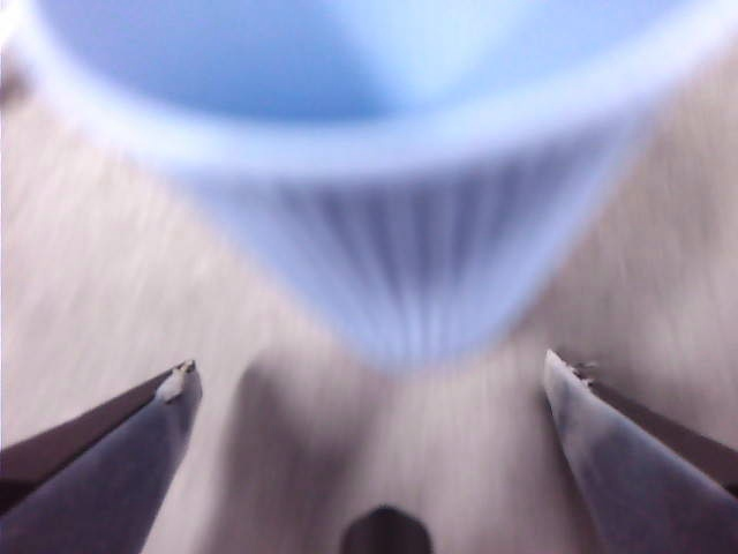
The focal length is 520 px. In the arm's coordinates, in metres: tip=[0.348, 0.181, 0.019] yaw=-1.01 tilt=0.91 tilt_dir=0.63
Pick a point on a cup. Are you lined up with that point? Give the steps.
Cup: pixel (392, 221)
Going straight down, the gripper lands at: (377, 375)
Offset right in the image ≈ 0.008 m
Offset up in the image ≈ -0.012 m, after correcting for the viewing angle (in raw pixels, the point is above the landing spot)
Image right, in the arm's axes = (cos(yaw), sin(yaw)) = (cos(-1.01), sin(-1.01)) = (0.532, -0.847)
Image up, in the arm's axes = (-sin(yaw), cos(yaw)) = (0.847, 0.532)
Move = offset right * image right + offset up * image up = 0.008 * (0.532, -0.847) + (-0.012) * (0.847, 0.532) = (-0.006, -0.013) m
Goal = tip + move = (0.348, 0.181) + (-0.006, -0.013) = (0.342, 0.168) m
Length of the move = sqrt((-0.006)^2 + (-0.013)^2) = 0.014 m
Lined up (within 0.02 m)? 0.014 < 0.02, so yes
